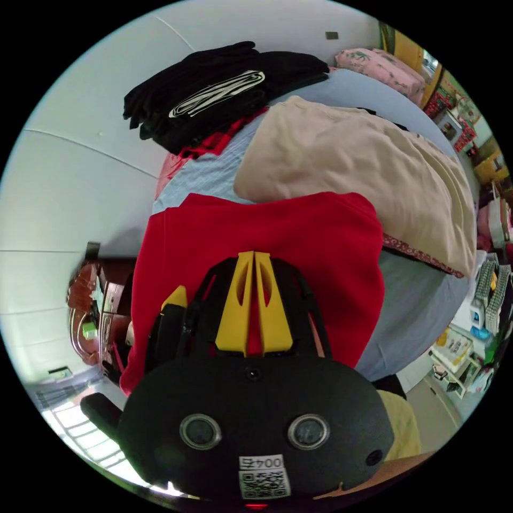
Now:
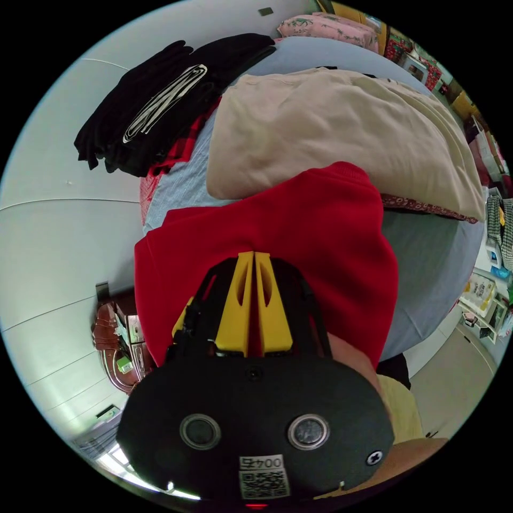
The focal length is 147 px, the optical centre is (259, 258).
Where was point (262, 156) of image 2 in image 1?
[290, 173]
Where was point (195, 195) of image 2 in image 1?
[215, 188]
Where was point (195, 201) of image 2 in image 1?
[214, 193]
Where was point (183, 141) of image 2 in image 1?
[220, 135]
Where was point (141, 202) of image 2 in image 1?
[160, 178]
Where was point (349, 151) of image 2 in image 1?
[363, 190]
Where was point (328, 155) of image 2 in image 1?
[345, 188]
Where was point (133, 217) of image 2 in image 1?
[146, 189]
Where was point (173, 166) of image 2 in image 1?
[203, 155]
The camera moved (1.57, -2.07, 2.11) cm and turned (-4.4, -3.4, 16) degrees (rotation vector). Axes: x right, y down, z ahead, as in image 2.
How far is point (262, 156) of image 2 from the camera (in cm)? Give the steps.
Match in image 1: (290, 173)
Lens distortion: too large to triangulate
Estimated depth ≈ 16.6 cm
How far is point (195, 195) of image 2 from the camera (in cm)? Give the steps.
Match in image 1: (215, 188)
Lens distortion: too large to triangulate
Estimated depth ≈ 35.0 cm
